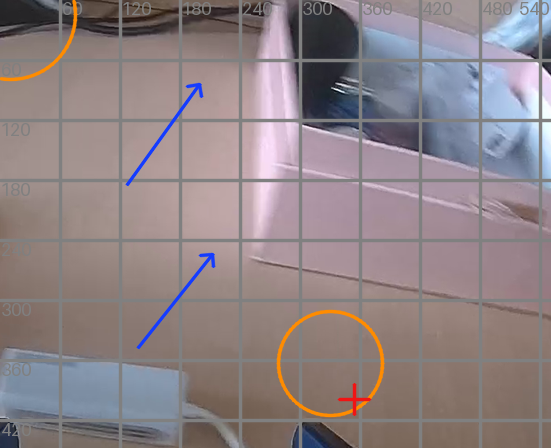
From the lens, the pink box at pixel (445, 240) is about 247 millimetres away.
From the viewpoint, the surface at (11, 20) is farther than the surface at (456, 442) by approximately 189 millimetres.
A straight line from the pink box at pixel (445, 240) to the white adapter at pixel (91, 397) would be 159 millimetres long.
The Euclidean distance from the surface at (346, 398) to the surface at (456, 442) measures 48 millimetres.
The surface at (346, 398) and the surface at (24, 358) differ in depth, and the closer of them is the surface at (24, 358).
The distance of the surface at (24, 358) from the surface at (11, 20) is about 320 millimetres.
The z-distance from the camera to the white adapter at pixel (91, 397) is 172 millimetres.
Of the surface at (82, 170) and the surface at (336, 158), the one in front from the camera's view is the surface at (336, 158).
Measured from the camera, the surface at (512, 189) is 232 millimetres away.
